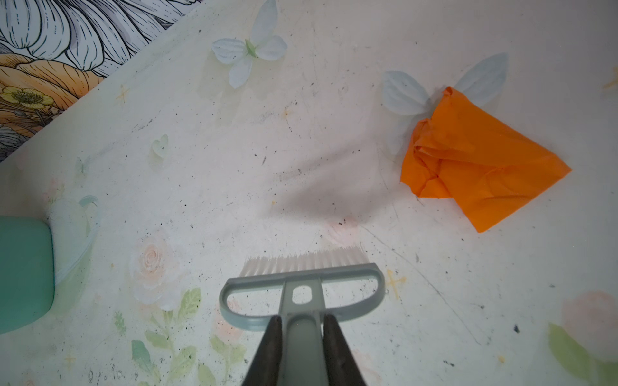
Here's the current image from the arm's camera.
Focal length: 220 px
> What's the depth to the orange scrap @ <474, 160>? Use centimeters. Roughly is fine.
18 cm
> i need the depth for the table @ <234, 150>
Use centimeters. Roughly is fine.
28 cm
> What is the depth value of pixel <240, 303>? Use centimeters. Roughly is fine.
26 cm
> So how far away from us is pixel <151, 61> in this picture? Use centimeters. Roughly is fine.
35 cm
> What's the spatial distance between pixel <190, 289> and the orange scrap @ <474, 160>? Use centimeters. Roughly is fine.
34 cm
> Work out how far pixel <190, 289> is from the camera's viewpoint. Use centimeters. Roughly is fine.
29 cm
